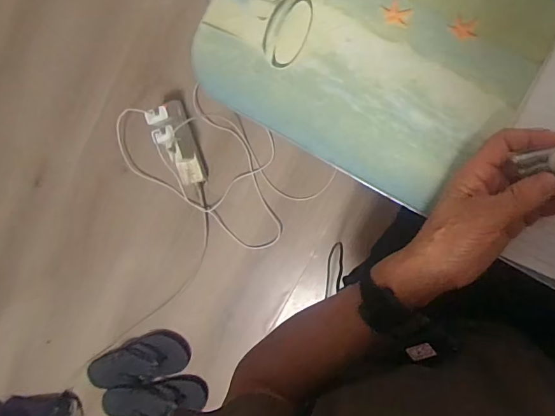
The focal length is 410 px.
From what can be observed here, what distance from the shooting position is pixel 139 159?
96.5 centimetres

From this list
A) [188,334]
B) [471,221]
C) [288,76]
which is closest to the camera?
[471,221]

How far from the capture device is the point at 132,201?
974mm

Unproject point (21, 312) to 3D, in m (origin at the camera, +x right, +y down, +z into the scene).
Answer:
(-0.653, 0.268, 1.109)

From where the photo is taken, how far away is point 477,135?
1.139 feet

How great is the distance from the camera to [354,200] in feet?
2.87

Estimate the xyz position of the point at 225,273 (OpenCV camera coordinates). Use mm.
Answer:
(-118, 151, 961)

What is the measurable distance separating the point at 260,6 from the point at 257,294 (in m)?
0.69

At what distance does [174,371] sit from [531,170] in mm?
932

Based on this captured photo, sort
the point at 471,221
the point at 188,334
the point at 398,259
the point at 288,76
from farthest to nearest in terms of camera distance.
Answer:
the point at 188,334, the point at 288,76, the point at 398,259, the point at 471,221

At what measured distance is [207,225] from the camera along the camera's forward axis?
95.0 cm

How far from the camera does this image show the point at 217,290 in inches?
38.15

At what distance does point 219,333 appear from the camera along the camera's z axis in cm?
98.0

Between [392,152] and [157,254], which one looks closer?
[392,152]

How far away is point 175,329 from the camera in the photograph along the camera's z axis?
3.272 ft

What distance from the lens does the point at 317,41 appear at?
368mm

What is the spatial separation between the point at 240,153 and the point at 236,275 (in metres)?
0.28

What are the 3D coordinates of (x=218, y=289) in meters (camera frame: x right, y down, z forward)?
(-0.135, 0.189, 0.967)

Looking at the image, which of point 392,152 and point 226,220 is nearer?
point 392,152

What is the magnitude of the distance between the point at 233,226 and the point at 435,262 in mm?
659

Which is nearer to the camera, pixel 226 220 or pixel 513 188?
pixel 513 188

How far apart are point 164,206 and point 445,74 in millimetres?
736

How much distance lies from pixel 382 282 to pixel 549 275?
151 mm
